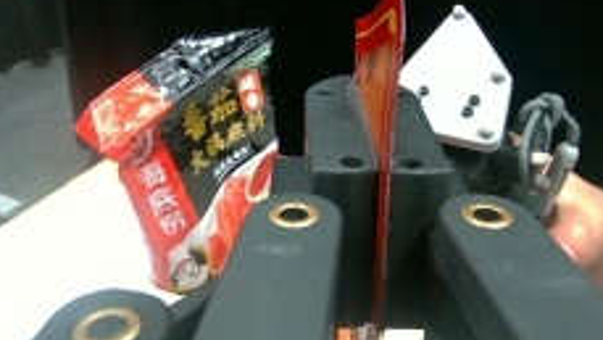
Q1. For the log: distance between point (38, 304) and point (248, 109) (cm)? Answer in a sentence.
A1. Point (38, 304) and point (248, 109) sit about 23.7 centimeters from each other.

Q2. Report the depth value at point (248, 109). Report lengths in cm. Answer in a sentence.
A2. The picture puts point (248, 109) at a depth of 42.2 centimeters.

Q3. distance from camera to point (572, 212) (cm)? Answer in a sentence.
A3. From the lens, point (572, 212) is about 28.0 centimeters away.

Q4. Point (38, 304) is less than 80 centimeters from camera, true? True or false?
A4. true

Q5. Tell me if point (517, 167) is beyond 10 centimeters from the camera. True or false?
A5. true

